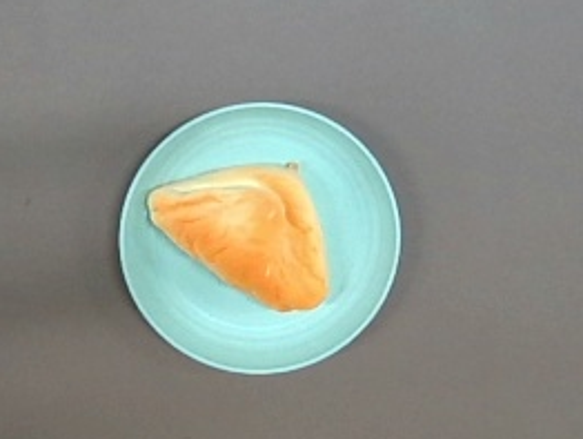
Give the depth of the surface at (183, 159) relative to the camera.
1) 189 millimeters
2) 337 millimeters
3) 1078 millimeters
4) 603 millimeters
4
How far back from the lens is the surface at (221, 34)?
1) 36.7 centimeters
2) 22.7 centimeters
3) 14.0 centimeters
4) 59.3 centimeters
4
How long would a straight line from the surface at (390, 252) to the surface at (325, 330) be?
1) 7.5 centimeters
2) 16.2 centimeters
1
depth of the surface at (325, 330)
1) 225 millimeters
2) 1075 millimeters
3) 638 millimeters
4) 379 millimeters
3
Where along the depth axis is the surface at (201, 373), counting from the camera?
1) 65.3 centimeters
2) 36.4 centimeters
1
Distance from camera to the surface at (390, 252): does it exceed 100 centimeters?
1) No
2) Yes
1
